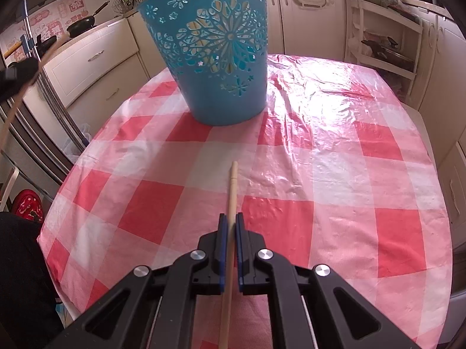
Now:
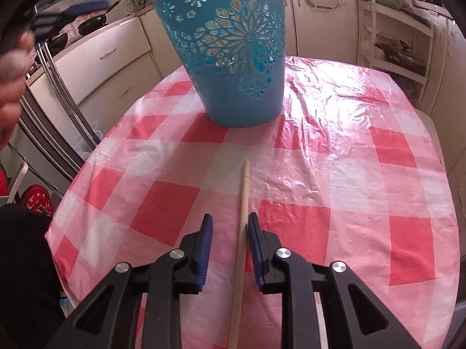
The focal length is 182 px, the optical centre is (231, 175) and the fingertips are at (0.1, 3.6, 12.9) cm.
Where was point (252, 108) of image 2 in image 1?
[234, 106]
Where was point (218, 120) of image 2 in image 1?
[201, 118]
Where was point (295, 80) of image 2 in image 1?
[279, 77]
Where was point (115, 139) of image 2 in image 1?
[103, 141]
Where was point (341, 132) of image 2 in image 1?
[325, 127]
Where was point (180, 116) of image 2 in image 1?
[165, 116]
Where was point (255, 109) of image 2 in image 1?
[238, 106]
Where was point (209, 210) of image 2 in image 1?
[193, 208]
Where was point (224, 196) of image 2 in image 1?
[207, 193]
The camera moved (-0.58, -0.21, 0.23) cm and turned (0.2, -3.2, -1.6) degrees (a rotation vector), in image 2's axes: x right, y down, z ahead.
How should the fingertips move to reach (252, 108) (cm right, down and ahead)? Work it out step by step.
Match in image 1: (234, 106)
Lens distortion: small
With the camera's turn undone = (234, 106) rotated by (-0.2, 3.2, 1.6) degrees = (246, 107)
Disparity in x = 246 - 252 = -6 px, too small to triangulate
Estimated depth: about 17.7 cm
Right of the camera: about 2.1 cm
Down from the camera: about -6.9 cm
Offset = (right, down, depth) - fingertips = (2.1, -6.9, 17.7) - (0.1, 3.6, 12.9) = (2.0, -10.5, 4.8) cm
Would the fingertips close on that exact spot? no
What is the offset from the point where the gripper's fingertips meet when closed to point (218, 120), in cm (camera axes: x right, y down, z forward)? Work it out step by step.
Match in image 1: (201, 118)
Lens distortion: small
With the camera's turn undone = (201, 118) rotated by (-0.2, 3.2, 1.6) degrees = (213, 118)
Disparity in x = 213 - 218 = -5 px, too small to triangulate
Estimated depth: about 20.1 cm
Right of the camera: about -1.6 cm
Down from the camera: about -6.3 cm
Offset = (right, down, depth) - fingertips = (-1.6, -6.3, 20.1) - (0.1, 3.6, 12.9) = (-1.7, -9.9, 7.2) cm
Would the fingertips close on that exact spot? no
